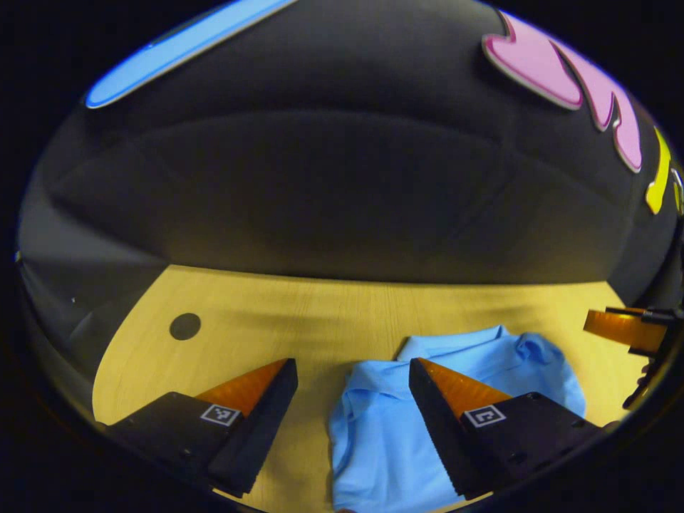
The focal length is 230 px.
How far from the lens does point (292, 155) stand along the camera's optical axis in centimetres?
15.7

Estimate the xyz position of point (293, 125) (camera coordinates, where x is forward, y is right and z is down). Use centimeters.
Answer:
(13.5, -3.6, -10.4)

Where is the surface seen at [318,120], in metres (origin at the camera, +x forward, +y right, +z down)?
(0.132, -0.019, -0.106)

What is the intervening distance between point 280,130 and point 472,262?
0.27 meters

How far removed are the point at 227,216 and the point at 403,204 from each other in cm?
17.5

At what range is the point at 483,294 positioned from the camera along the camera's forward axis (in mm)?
306

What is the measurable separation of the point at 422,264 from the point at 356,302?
0.10m

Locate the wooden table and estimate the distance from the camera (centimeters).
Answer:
(300, 328), 26.9 centimeters

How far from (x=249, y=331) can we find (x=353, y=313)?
13.7 cm

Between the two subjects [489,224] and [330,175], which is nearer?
[330,175]

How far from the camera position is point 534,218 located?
182 millimetres

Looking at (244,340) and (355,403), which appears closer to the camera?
(355,403)

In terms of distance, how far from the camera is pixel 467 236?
21.7 cm

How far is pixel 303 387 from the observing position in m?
0.21

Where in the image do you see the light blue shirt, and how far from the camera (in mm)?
(392,420), 172 mm

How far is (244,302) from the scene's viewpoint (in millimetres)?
295

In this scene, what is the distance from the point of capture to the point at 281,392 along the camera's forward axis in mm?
102

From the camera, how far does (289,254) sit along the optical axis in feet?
0.89
